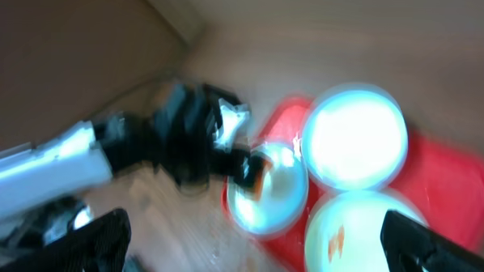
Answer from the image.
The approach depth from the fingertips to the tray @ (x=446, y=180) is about 9.7 inches.
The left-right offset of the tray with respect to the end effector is 11.0 inches right.
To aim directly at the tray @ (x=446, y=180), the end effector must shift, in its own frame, down.
